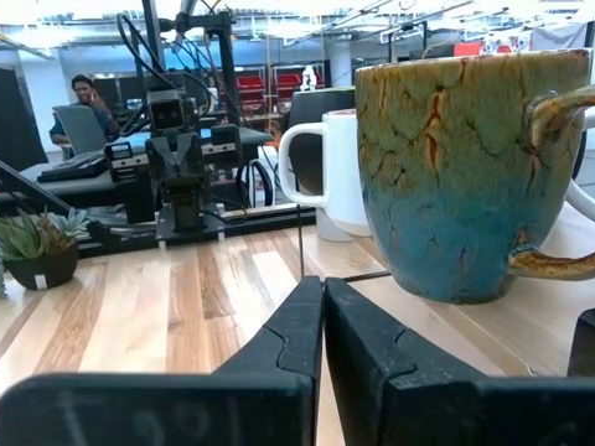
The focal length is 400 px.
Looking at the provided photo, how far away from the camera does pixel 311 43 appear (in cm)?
437.0

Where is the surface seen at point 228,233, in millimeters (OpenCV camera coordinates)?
(-141, 22, 817)

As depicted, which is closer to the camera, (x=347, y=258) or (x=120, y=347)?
(x=120, y=347)

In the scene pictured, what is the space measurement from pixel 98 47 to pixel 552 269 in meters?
5.172

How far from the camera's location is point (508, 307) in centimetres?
20.1

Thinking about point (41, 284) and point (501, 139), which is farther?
point (41, 284)

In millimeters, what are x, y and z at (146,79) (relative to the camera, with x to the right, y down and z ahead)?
(-221, -209, 582)

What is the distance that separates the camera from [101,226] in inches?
29.28

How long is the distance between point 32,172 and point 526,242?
1537mm

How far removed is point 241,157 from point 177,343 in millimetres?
295

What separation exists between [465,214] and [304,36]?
459.6cm

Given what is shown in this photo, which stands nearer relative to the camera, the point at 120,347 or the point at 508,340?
the point at 508,340

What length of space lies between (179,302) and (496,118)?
0.493 meters

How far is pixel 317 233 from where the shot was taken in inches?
30.45

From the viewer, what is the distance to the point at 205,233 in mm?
780

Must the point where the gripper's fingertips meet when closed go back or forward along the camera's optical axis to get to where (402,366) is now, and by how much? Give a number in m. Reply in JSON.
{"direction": "back", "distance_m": 0.049}

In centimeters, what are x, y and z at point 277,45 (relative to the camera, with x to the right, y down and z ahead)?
(-22.5, -191.5, 433.0)

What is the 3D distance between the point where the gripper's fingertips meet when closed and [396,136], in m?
0.092

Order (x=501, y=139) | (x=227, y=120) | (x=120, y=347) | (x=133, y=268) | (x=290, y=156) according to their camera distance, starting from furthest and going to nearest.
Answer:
(x=133, y=268) > (x=227, y=120) > (x=120, y=347) > (x=290, y=156) > (x=501, y=139)

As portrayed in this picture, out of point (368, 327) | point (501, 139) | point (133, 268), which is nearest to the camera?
point (368, 327)

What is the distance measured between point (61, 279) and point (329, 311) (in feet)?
2.219

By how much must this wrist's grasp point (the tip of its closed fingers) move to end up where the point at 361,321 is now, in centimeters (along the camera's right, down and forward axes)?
(0.4, -0.1, -3.3)

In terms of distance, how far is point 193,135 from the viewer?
0.550 metres

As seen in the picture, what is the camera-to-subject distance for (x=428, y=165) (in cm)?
16.7

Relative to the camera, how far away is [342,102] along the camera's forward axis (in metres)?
0.383

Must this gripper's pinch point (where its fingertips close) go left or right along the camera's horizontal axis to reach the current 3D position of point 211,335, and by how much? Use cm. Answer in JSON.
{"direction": "left", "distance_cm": 11.0}

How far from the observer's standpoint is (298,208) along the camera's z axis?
906mm
